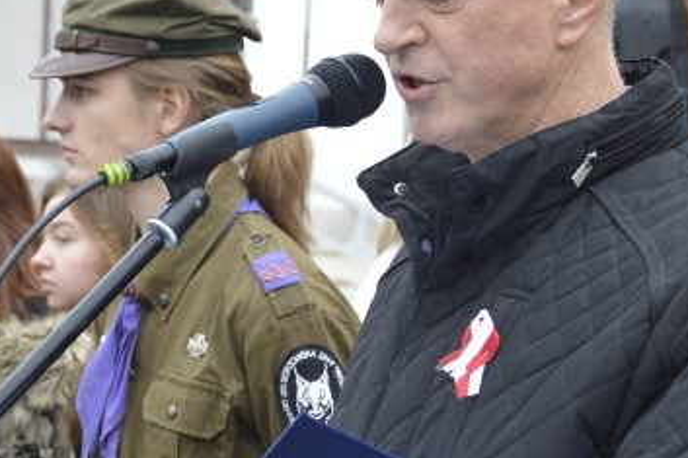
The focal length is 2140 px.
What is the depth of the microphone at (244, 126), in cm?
255.3
